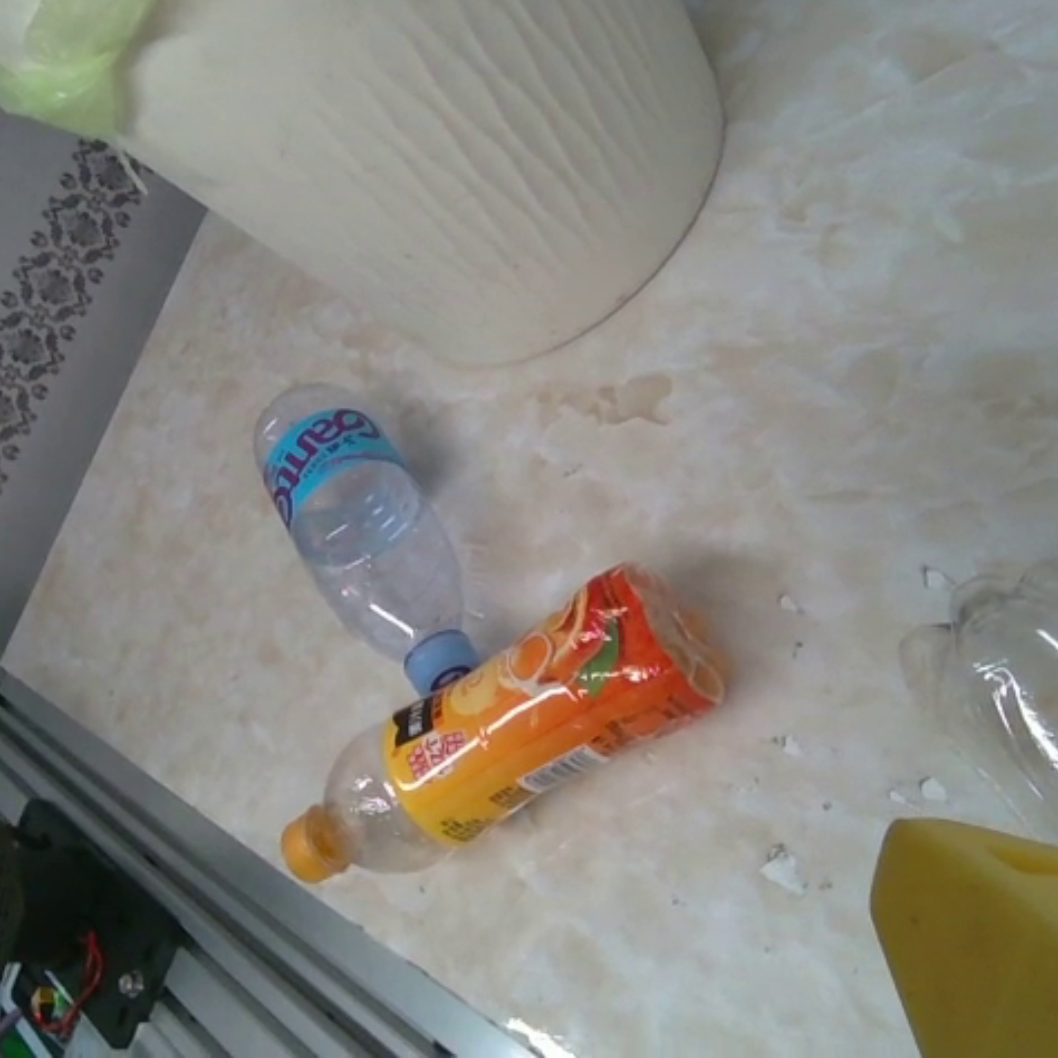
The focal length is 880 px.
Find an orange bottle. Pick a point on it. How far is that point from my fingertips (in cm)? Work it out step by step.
Where the fingertips would meet: pixel (446, 863), depth ≈ 9.3 cm
Orange bottle: pixel (621, 666), depth ≈ 30.6 cm
Ahead = object depth - fingertip depth = 30.6 - 9.3 = 21.3 cm
Right of the fingertips ≈ 6.2 cm
Down from the fingertips ≈ 1.1 cm
Total distance = √(ahead² + right² + down²) = √(21.3² + 6.2² + 1.1²) = 22.2 cm
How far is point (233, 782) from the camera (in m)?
0.497
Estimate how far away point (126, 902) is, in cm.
50.2
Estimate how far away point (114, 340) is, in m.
0.824
